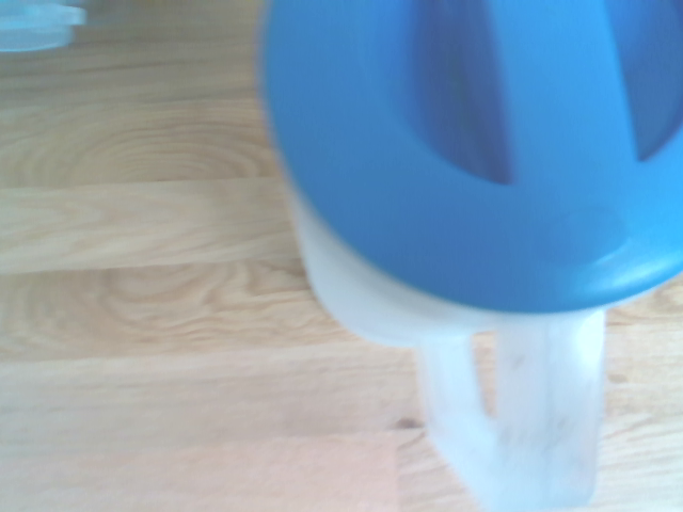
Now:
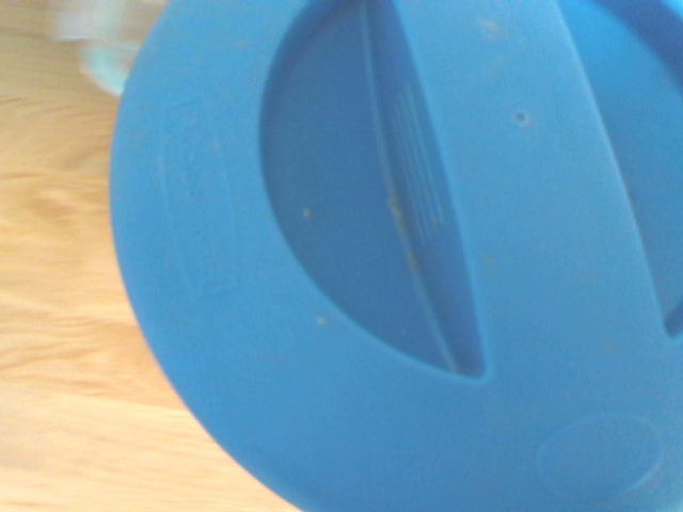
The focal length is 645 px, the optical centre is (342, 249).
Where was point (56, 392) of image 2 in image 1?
out of view
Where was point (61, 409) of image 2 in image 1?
out of view
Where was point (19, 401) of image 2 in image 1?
out of view
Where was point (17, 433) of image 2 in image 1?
out of view
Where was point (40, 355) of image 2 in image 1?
out of view
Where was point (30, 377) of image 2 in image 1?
out of view
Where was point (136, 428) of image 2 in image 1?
[66, 382]
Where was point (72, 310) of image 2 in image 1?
out of view
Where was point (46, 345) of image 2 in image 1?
out of view
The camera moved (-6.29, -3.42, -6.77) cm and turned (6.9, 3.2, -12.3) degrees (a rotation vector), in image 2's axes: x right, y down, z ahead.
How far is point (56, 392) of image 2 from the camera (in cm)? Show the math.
In image 1: out of view, so can't triangulate
Depth ≈ 42.5 cm
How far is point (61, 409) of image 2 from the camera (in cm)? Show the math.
In image 1: out of view, so can't triangulate
Depth ≈ 42.3 cm
